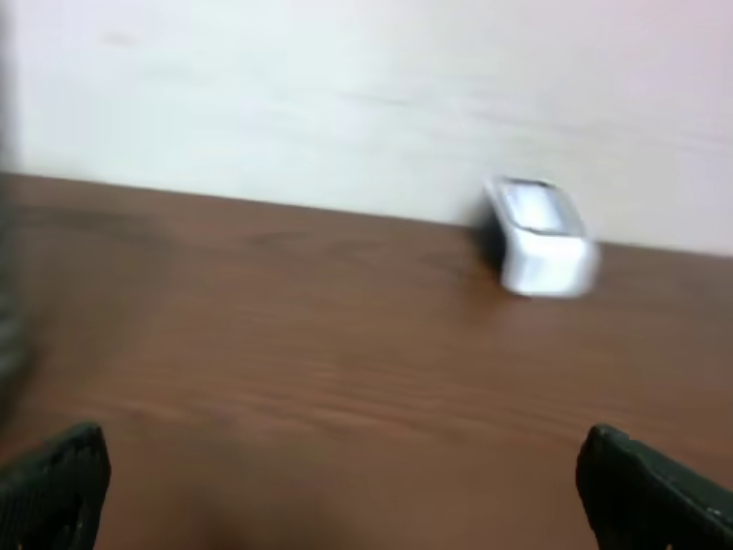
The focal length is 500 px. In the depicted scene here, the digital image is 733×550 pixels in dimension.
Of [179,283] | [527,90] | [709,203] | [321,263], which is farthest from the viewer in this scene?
[709,203]

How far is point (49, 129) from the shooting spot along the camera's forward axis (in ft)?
1.754

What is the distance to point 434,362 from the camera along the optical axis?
0.419m

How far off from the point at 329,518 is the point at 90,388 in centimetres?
18.5

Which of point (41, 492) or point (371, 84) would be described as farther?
point (371, 84)

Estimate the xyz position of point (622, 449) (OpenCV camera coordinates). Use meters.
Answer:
(0.042, 0.029, 0.084)

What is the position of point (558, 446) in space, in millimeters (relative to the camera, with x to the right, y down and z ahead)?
(138, 125, 366)

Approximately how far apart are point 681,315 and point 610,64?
29.0 cm

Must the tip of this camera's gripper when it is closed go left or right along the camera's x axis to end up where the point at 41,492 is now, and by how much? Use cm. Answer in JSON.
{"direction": "left", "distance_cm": 4.7}

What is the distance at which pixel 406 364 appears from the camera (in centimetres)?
41.2

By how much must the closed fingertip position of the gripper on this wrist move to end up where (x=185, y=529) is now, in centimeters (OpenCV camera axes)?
(-9.3, 10.5, 16.9)

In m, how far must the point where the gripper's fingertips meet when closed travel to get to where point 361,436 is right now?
0.258

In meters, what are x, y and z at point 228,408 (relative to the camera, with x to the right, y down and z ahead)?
(-0.096, 0.092, 0.338)

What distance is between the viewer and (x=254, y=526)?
27.4 centimetres

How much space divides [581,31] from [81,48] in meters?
0.529

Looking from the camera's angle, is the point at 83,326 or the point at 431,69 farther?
the point at 431,69

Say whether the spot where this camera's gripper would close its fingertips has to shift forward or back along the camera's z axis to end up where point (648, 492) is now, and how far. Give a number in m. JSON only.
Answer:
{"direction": "back", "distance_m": 0.018}

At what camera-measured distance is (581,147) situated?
0.618 metres

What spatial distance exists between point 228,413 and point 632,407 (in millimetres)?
326

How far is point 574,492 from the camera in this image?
1.099ft

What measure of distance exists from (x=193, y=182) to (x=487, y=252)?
0.365 metres

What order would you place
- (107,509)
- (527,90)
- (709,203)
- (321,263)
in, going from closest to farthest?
(107,509), (321,263), (527,90), (709,203)

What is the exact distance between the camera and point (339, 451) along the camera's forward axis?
0.327 meters

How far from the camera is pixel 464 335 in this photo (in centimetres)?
46.0

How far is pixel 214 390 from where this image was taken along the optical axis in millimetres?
350

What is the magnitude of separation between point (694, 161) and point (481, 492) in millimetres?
549

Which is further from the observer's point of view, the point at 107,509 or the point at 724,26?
the point at 724,26
